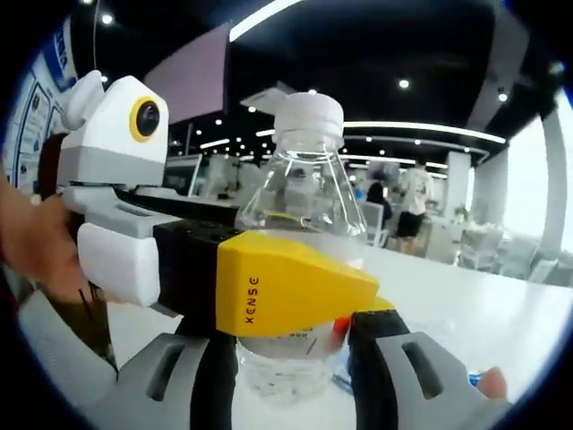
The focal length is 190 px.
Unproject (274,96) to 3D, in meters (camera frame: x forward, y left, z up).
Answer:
(2.769, 0.267, 1.931)

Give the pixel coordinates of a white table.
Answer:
[466, 305]

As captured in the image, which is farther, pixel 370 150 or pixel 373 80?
pixel 370 150

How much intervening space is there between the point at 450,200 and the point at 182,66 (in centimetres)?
580.4

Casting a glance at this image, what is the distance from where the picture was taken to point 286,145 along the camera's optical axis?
0.075 m

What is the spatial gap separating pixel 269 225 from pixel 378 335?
6.4cm

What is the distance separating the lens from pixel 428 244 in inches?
92.70

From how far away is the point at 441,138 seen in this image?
3.628 meters

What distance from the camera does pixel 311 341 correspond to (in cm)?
7.0

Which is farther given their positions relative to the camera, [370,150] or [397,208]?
[370,150]

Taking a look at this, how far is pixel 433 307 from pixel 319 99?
64.1cm

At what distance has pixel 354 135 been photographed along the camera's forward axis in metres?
4.884

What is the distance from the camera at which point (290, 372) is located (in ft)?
0.237

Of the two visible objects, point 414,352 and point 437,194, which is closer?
point 414,352

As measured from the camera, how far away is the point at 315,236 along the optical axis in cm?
6.4

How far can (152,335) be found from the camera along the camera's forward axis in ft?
0.809

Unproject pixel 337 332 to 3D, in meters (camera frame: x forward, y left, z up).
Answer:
(0.074, -0.022, -0.057)

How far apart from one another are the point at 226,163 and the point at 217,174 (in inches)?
14.97
